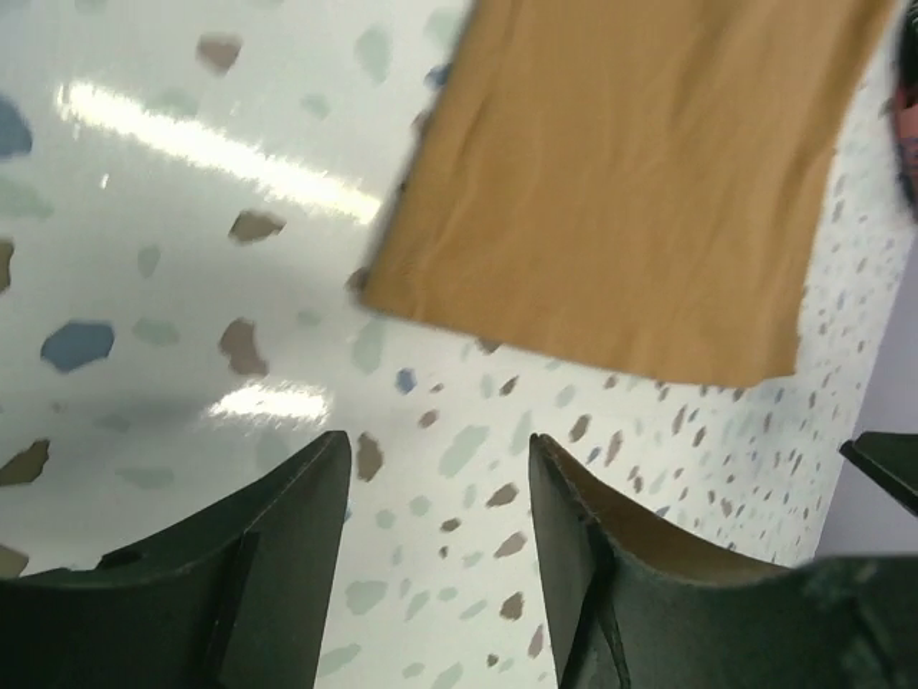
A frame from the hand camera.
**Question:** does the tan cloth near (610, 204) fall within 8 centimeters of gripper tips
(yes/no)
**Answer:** no

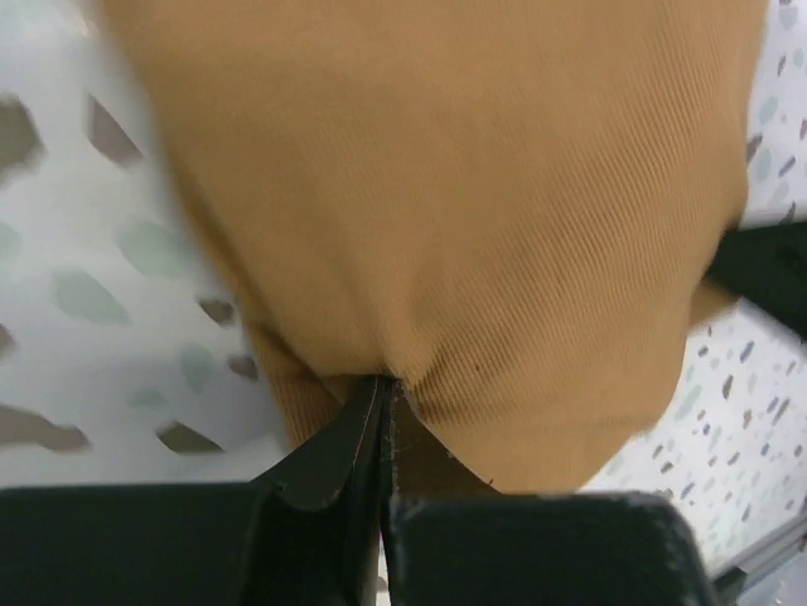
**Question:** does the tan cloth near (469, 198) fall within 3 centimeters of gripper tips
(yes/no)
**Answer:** no

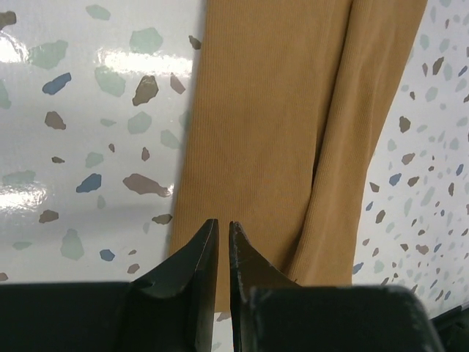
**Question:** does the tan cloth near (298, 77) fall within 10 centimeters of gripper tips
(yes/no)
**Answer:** no

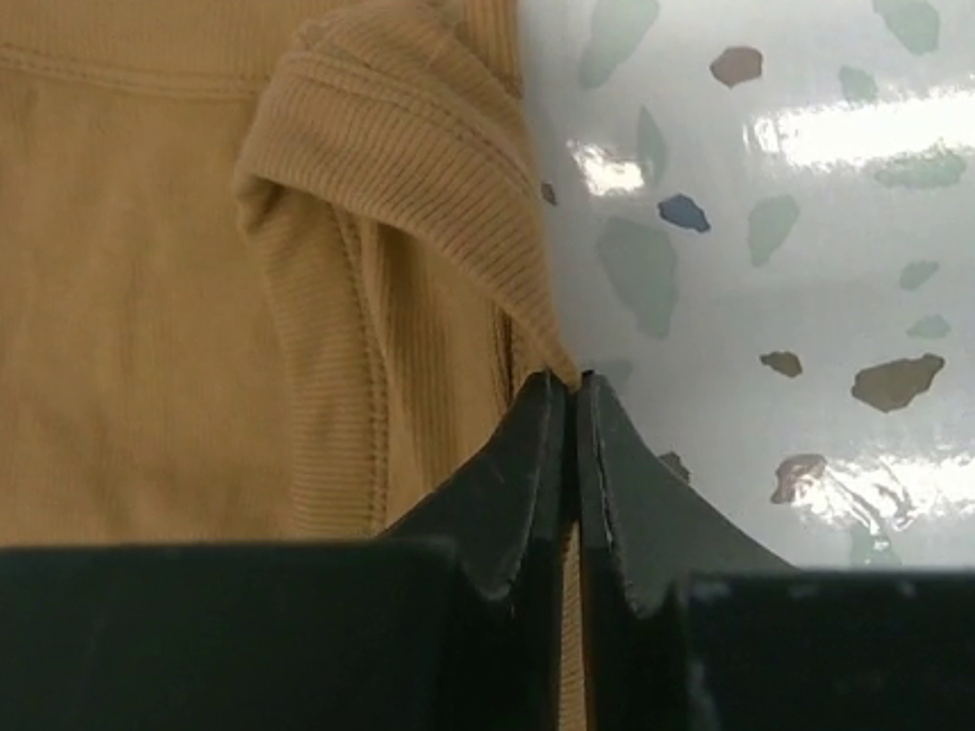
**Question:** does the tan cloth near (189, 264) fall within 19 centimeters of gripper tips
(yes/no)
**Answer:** yes

